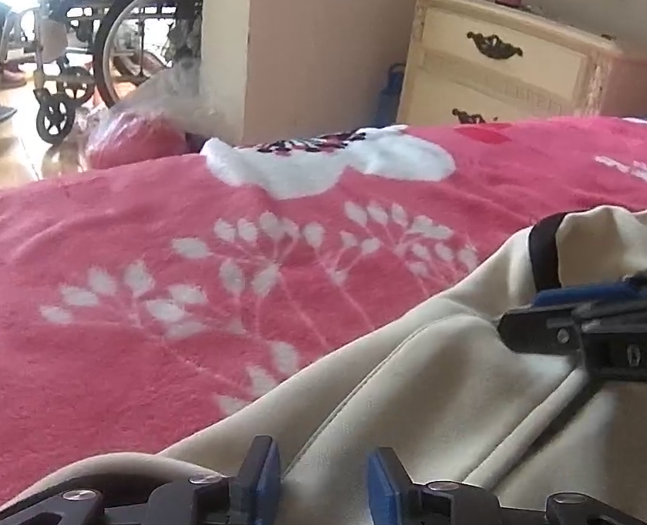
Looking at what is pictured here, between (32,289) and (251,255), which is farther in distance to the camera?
(251,255)

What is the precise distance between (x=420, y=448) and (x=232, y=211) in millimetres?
183

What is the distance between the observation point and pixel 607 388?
18.7cm

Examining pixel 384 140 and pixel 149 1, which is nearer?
pixel 384 140

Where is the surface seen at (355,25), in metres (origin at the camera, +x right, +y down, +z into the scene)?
(0.084, -0.625, 1.429)

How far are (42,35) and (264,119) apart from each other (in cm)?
78.1

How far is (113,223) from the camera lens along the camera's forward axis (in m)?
0.283

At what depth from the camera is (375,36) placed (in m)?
1.468

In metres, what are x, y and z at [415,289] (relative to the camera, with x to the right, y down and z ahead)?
(0.043, 0.012, 0.269)

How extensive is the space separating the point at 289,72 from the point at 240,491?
4.670 feet

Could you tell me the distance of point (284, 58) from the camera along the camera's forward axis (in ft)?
4.580

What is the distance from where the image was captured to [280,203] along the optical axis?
32.3 cm

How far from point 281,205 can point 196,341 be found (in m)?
0.122

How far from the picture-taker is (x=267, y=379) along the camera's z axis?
8.17 inches

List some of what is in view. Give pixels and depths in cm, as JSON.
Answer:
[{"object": "cream bedside cabinet", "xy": [511, 57], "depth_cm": 113.1}]

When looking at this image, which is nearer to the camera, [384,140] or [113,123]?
[384,140]

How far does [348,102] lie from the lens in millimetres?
1546

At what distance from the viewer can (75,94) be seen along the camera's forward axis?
5.593 feet
